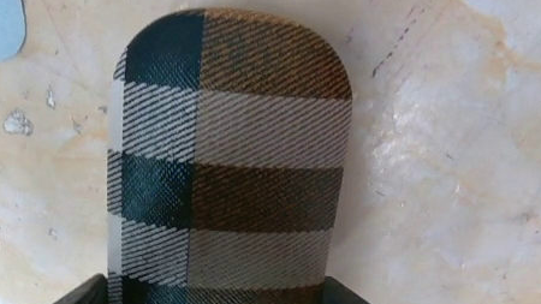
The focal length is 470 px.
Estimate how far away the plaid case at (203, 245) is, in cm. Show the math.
True size ~ 5.9 cm
Endpoints: (108, 235), (326, 260)
Apparent size = sqrt((326 - 108)**2 + (260 - 235)**2) = 219 px
Distance = focal length * true size / apparent size = 470 * 5.9 / 219 = 12.7 cm
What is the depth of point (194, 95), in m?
0.107
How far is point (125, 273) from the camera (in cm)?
12.5
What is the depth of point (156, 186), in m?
0.114
